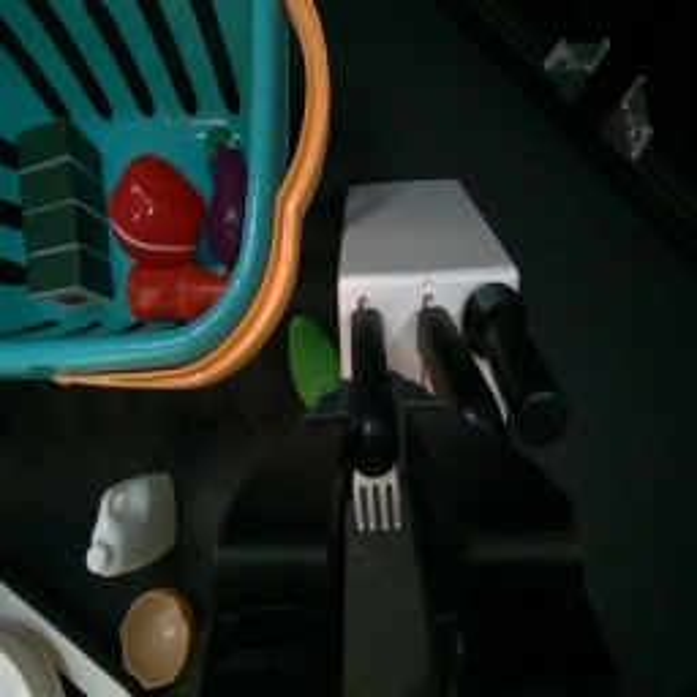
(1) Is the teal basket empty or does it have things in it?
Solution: The teal basket has several things in it.
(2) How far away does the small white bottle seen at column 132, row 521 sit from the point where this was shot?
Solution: Roughly 0.244 m.
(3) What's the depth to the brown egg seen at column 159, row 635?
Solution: Roughly 0.261 m.
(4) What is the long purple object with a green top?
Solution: a toy eggplant
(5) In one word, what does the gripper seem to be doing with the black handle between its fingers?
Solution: grasping
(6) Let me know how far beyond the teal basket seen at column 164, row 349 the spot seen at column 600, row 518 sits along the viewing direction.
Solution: Roughly 0.098 m.
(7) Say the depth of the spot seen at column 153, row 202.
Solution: Roughly 0.259 m.
